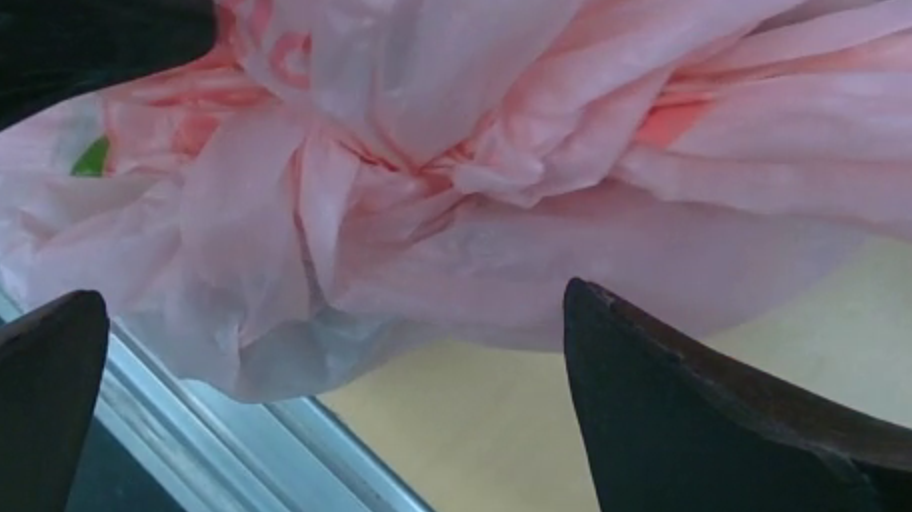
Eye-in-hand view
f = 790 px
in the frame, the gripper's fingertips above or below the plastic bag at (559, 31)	below
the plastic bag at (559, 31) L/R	right
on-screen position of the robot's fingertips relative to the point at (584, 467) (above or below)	above
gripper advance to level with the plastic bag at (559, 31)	1.1in
